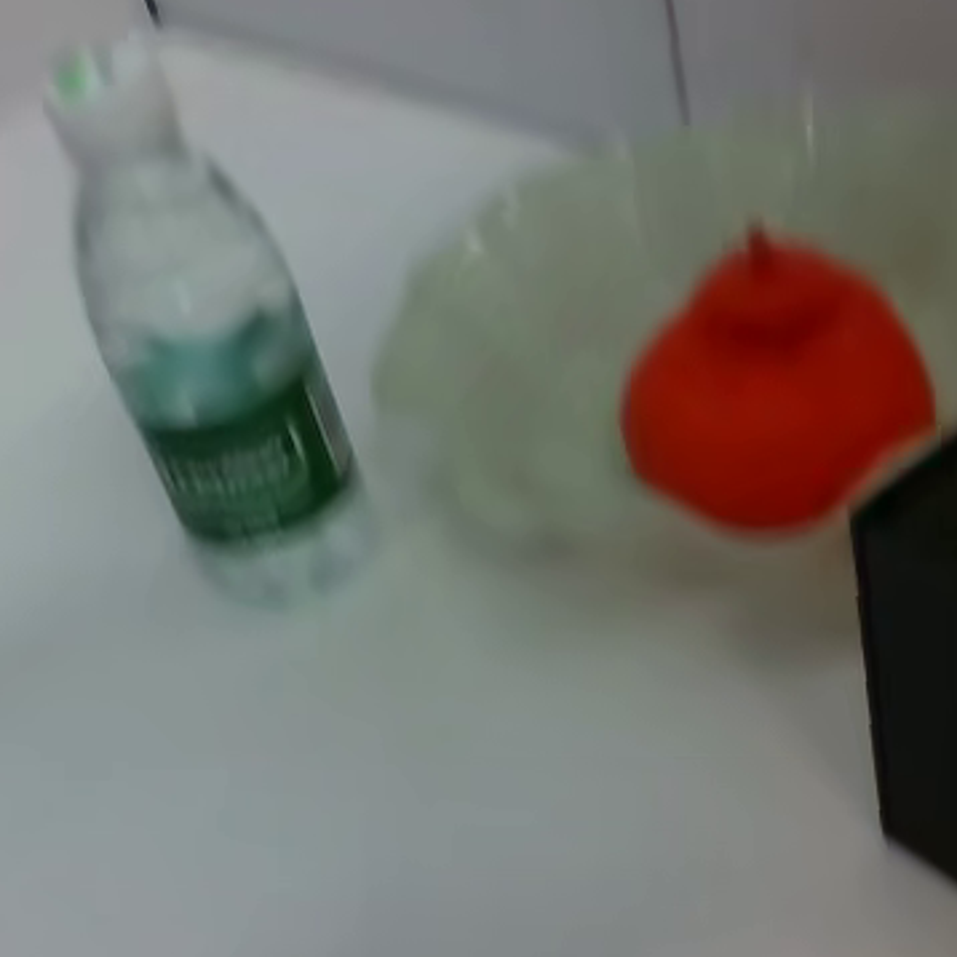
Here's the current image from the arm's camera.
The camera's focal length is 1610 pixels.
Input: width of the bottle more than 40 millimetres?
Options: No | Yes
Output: Yes
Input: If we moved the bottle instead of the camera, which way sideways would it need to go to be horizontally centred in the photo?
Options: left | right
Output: right
